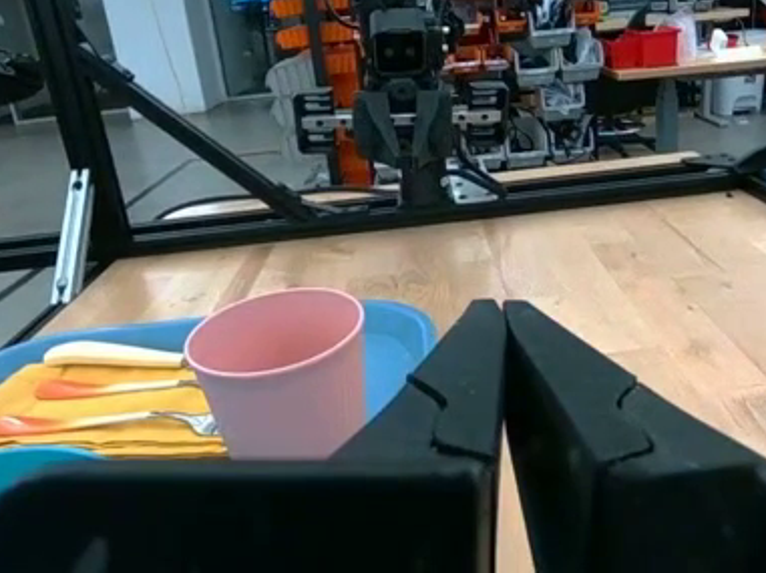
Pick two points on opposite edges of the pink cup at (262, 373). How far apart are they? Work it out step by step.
Actual size ~ 6.8 cm
Edges: (198, 375), (363, 371)
Apparent size = sqrt((363 - 198)**2 + (375 - 371)**2) = 165 px
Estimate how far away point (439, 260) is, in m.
0.61
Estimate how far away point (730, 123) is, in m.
3.54
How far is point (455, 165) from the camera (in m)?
0.77
